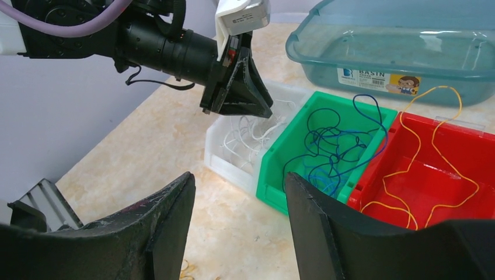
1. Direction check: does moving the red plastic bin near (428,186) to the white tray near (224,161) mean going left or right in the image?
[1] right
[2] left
[2] left
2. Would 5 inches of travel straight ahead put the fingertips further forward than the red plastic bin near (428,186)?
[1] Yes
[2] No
[1] Yes
